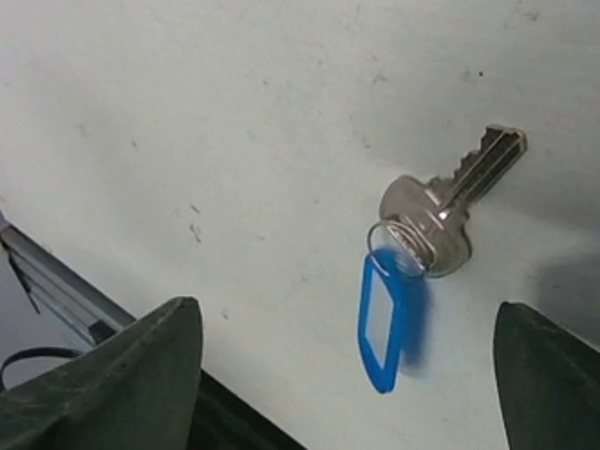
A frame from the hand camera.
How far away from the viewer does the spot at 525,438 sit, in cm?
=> 12.1 centimetres.
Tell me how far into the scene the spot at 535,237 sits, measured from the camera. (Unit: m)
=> 0.140 metres.
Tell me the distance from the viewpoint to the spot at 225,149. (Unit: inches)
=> 8.9 inches.
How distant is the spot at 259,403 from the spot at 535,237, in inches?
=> 8.9 inches.
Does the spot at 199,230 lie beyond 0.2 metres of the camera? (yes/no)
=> Yes.
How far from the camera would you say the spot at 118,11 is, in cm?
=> 23.7 centimetres.
